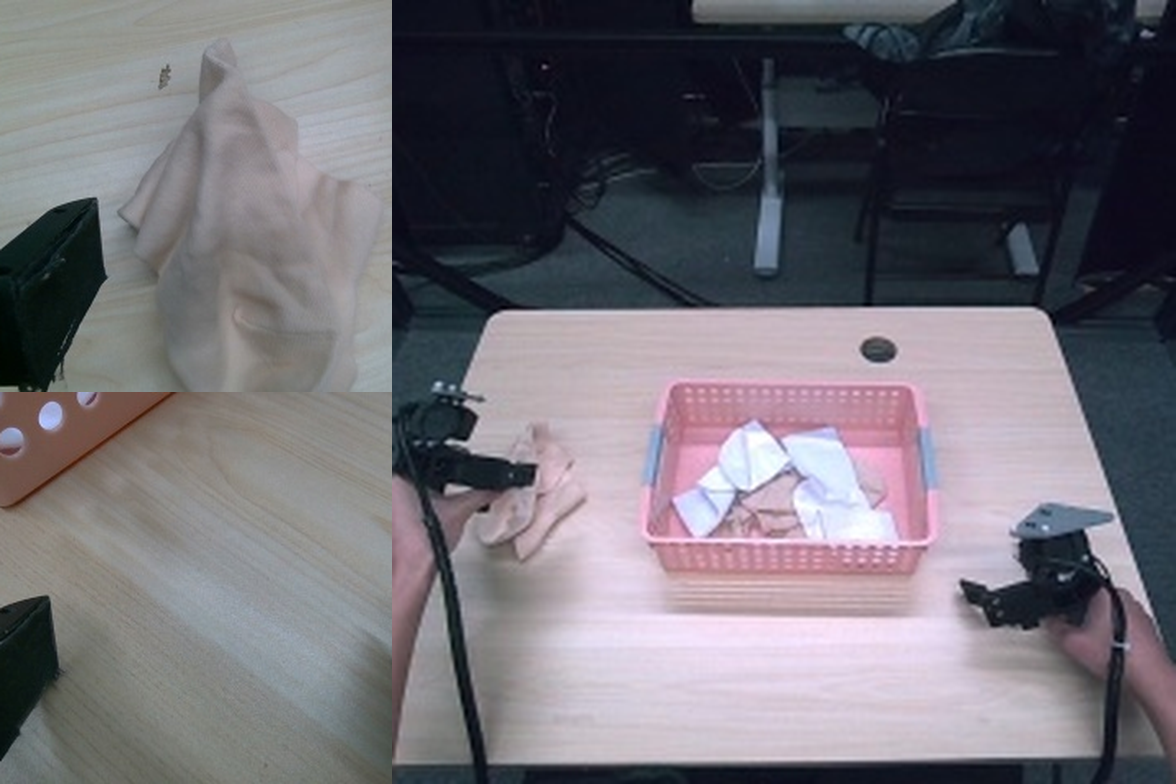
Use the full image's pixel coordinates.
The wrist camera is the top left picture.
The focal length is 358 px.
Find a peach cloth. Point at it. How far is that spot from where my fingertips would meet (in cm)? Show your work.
Where the fingertips would meet: at (251, 218), depth ~ 11.2 cm
Peach cloth: at (257, 247), depth ~ 14.1 cm
Ahead = object depth - fingertip depth = 14.1 - 11.2 = 2.9 cm
Right of the fingertips ~ 0.5 cm
Down from the fingertips ~ 1.3 cm
Distance = sqrt(ahead**2 + right**2 + down**2) = sqrt(2.9**2 + 0.5**2 + 1.3**2) = 3.2 cm
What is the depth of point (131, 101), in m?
0.191
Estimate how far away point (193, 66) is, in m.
0.197
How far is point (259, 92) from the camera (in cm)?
19.3
